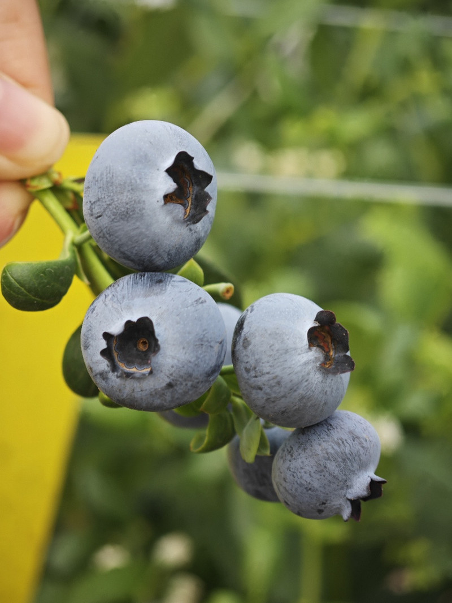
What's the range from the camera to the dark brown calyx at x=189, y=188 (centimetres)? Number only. 11.0
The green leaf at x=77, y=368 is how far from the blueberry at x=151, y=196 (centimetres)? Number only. 2.9
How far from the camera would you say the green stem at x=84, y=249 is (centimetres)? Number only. 12.3
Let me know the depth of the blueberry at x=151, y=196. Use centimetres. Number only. 10.7
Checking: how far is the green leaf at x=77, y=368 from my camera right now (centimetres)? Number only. 12.4
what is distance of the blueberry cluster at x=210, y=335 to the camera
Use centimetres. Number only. 10.5
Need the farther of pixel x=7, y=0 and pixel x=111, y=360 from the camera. pixel x=7, y=0
